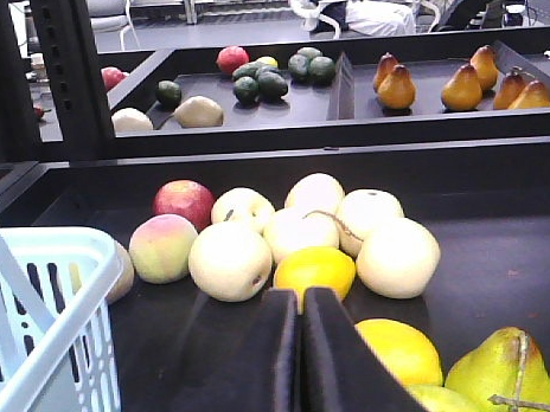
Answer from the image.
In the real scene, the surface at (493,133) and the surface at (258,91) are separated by 56.3 cm, point to point.
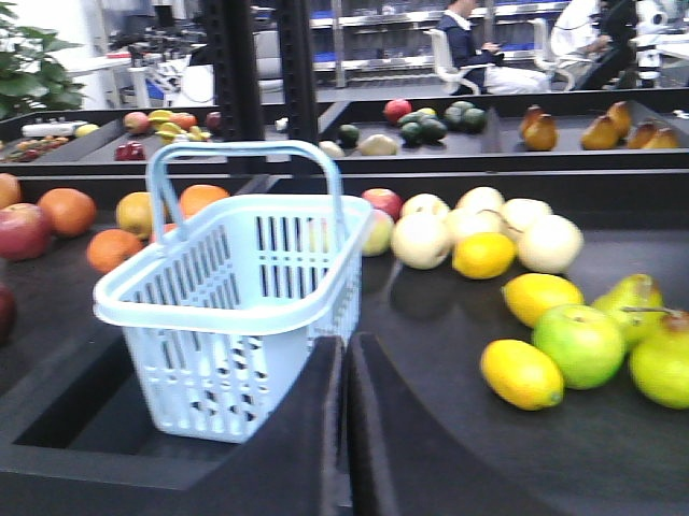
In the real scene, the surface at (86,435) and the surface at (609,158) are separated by 95.2 cm, point to point.
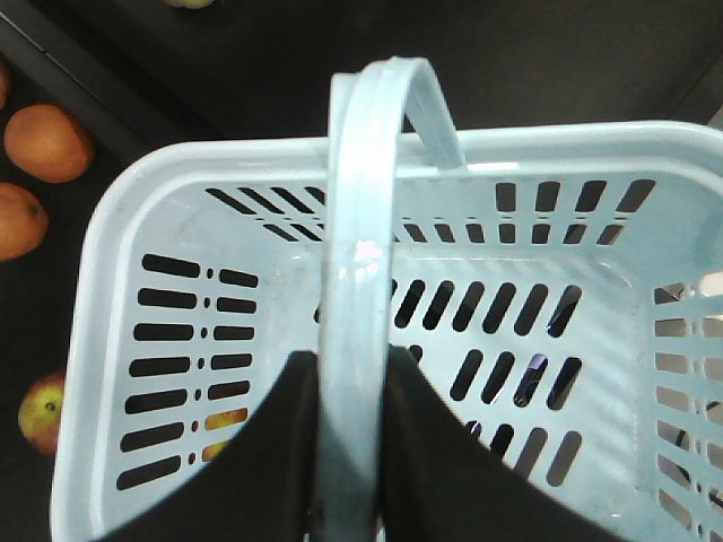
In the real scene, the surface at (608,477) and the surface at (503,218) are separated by 15.4 cm, point to point.
